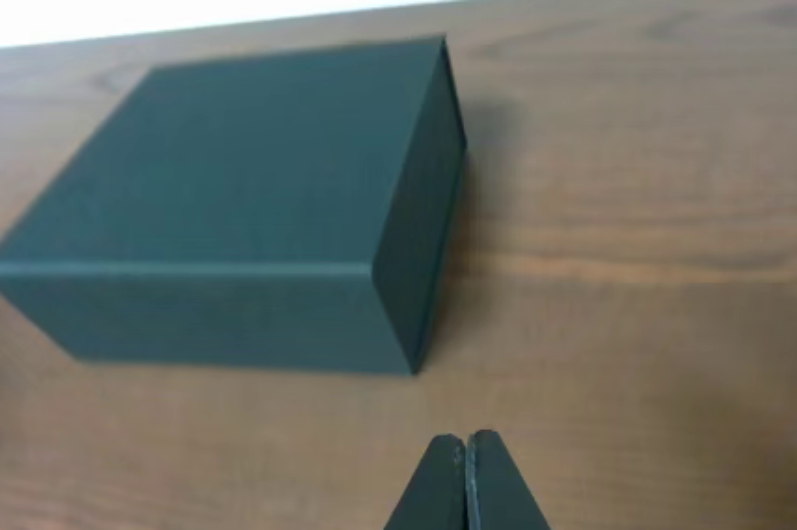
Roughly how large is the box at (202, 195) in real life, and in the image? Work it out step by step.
True size ≈ 21.4 cm
Opposite edges: (45, 189), (450, 206)
Apparent size = √((450 − 45)² + (206 − 189)²) = 405 px
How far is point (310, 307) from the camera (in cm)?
25.7
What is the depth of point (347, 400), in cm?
29.2
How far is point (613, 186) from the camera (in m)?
0.360
